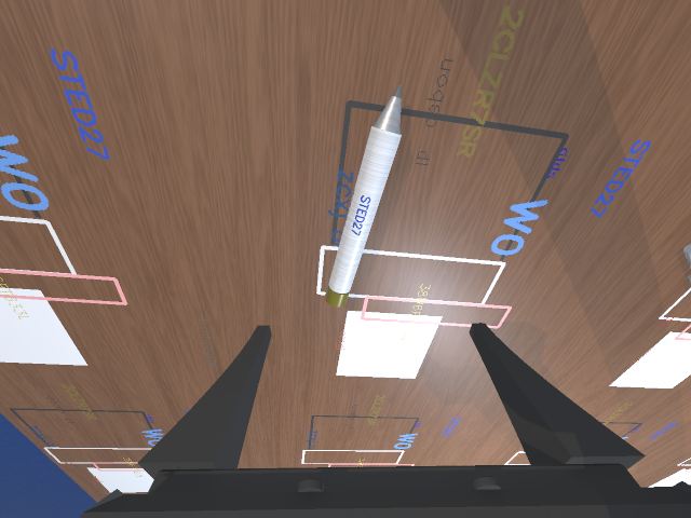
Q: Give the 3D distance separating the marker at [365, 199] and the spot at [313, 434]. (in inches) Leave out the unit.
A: 13.1
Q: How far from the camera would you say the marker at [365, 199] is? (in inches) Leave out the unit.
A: 6.0
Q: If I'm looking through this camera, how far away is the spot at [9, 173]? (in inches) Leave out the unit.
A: 6.0
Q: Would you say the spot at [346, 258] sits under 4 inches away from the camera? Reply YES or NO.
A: NO.
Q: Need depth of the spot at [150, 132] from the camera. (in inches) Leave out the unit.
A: 5.7
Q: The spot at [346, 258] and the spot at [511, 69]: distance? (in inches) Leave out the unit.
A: 5.6
